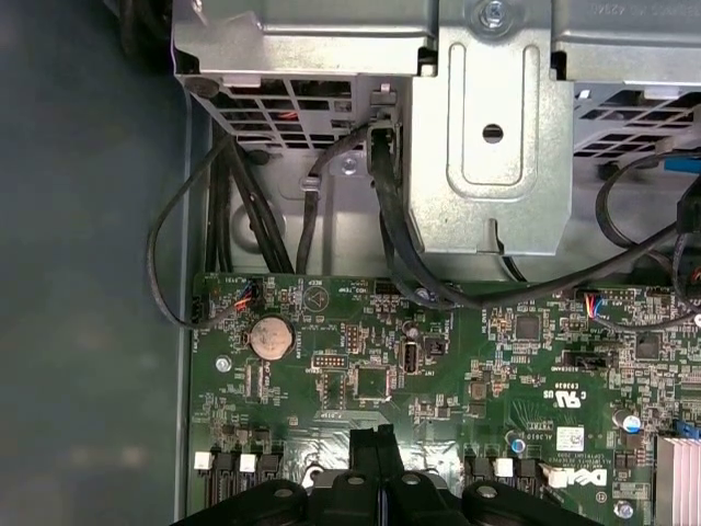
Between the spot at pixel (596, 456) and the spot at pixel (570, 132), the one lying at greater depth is the spot at pixel (596, 456).
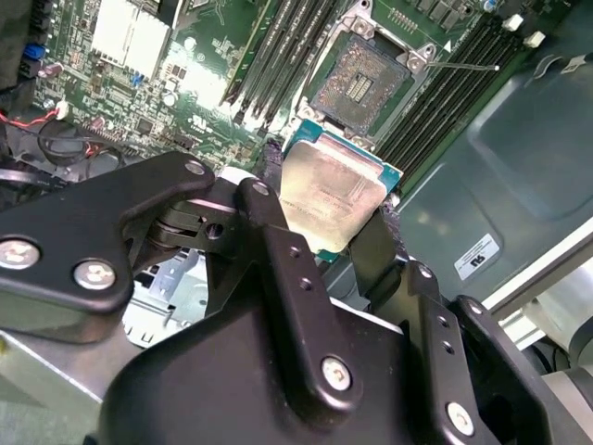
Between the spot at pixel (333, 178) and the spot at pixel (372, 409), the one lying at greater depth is the spot at pixel (333, 178).
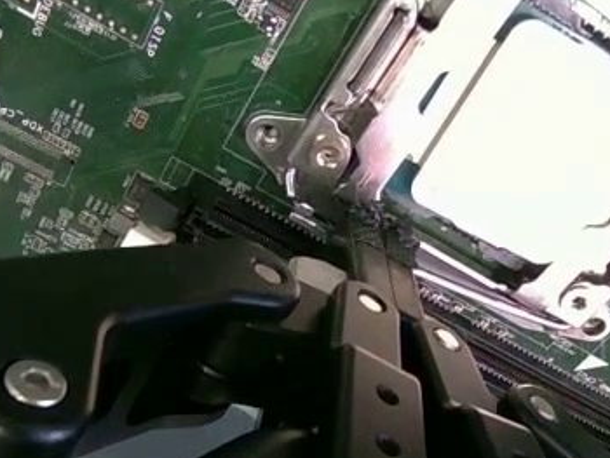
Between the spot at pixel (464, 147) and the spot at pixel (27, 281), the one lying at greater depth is the spot at pixel (464, 147).
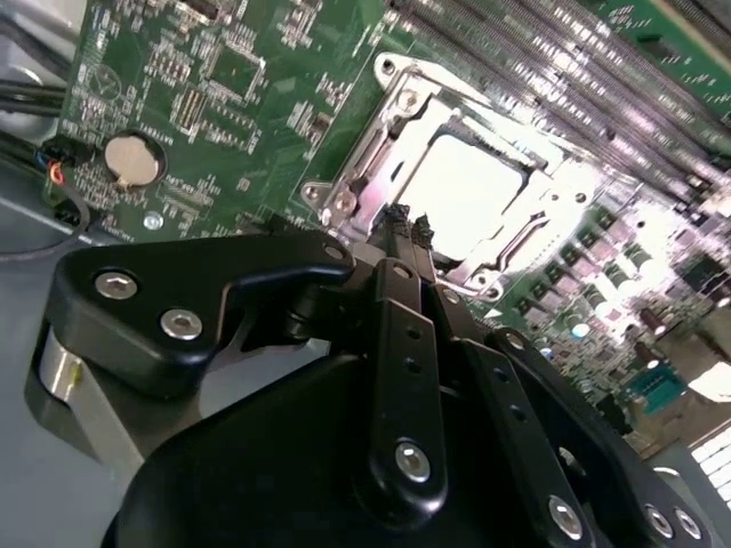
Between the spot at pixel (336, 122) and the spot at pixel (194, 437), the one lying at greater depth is the spot at pixel (336, 122).
